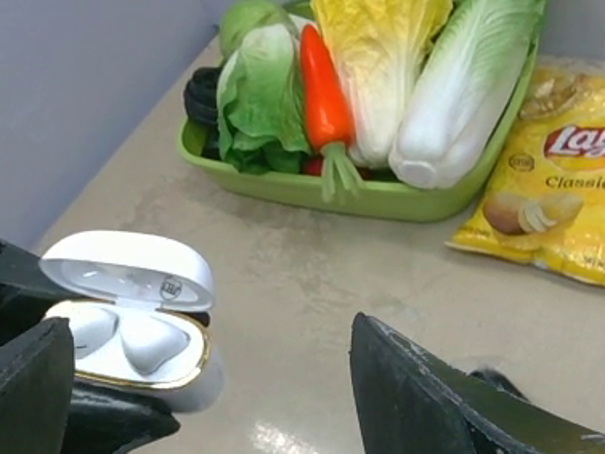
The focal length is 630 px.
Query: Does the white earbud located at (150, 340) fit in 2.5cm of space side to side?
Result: yes
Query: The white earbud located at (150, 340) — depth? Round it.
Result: approximately 16cm
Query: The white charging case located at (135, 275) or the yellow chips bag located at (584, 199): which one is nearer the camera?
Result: the white charging case
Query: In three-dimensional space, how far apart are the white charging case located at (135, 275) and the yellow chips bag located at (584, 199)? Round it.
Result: approximately 50cm
